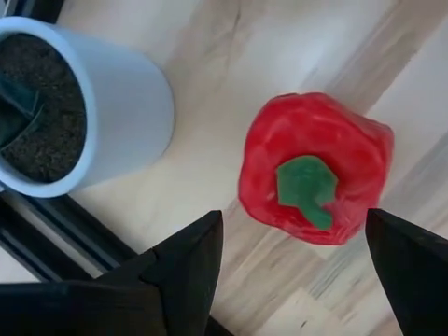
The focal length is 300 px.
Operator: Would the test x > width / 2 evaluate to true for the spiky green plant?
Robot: no
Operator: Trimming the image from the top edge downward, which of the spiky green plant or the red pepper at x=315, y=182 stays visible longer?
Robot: the red pepper
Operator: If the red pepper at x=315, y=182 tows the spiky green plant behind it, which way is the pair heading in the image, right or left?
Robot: right
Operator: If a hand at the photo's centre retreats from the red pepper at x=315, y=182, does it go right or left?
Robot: left
